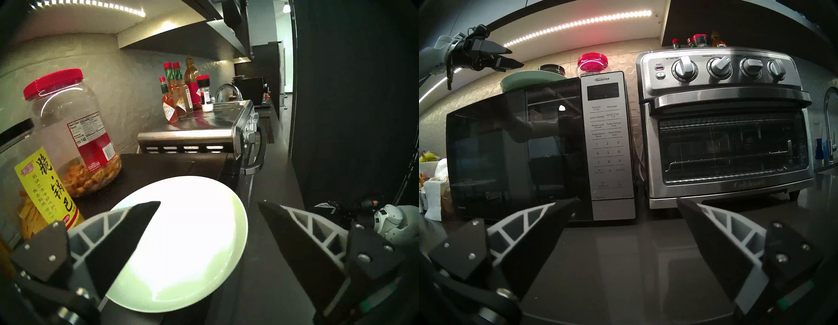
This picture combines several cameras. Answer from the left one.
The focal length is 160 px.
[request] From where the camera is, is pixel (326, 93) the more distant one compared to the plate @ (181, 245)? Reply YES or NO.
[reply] YES
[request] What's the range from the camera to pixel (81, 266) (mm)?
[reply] 48 millimetres
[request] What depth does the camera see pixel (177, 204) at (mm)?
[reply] 226 millimetres
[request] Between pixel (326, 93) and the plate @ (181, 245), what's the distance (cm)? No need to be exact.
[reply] 95 centimetres
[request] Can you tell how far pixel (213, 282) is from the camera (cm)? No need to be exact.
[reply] 13 centimetres
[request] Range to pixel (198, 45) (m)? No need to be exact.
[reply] 0.69 metres
